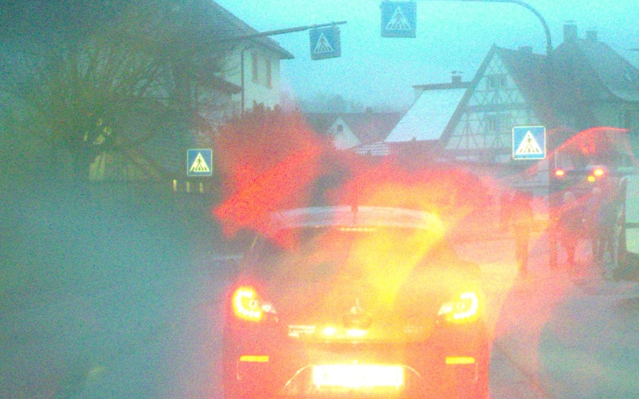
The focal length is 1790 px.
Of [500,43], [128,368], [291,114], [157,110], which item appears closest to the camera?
[128,368]

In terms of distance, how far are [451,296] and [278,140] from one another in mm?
40514

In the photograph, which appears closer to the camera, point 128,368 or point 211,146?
point 128,368

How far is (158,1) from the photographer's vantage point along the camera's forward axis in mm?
27112

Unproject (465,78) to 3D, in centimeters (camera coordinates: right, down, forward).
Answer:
(336, -277, 4114)

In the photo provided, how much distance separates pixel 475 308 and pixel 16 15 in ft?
56.3

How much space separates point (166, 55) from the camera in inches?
1991

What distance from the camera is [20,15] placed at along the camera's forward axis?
27358mm

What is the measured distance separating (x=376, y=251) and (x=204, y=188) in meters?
40.5

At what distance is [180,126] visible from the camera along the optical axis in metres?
50.6

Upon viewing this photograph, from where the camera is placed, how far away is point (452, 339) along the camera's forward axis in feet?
33.2

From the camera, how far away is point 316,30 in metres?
48.9

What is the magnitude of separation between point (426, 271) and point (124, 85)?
32924 millimetres

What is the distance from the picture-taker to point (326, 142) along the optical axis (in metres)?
60.4

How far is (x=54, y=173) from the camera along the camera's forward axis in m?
54.5

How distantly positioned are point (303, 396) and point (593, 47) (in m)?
31.8

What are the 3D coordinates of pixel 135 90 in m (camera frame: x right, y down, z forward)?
(-4.26, -2.51, 41.49)

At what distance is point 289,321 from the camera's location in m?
10.2

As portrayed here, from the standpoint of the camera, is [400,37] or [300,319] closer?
[300,319]

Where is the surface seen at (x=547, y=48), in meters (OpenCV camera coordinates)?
(5.21, -3.44, 40.92)

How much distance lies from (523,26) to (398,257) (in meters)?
31.3

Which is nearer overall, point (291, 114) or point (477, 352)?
point (477, 352)

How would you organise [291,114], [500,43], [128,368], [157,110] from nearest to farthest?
[128,368] < [500,43] < [157,110] < [291,114]
